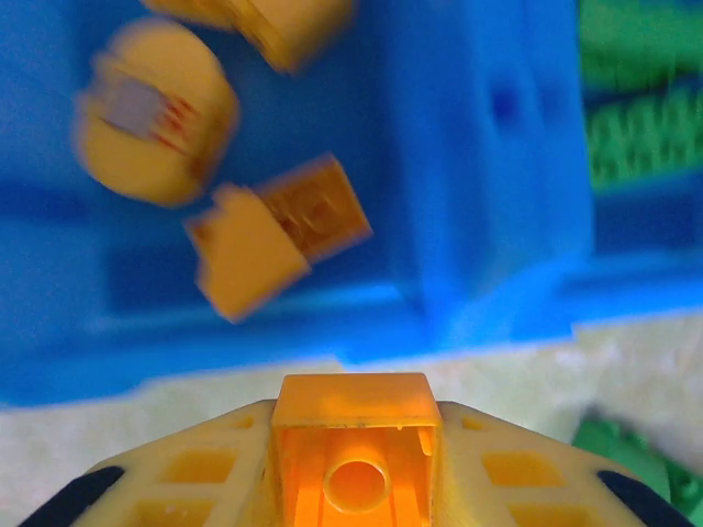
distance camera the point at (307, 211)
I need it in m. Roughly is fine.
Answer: 0.17 m
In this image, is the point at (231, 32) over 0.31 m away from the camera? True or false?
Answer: false
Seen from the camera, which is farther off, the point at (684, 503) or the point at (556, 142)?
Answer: the point at (684, 503)
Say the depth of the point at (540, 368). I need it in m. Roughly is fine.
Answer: 0.21 m
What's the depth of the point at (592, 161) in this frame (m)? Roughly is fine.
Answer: 0.18 m
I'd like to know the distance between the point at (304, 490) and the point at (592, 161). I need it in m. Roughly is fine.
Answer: 0.17 m
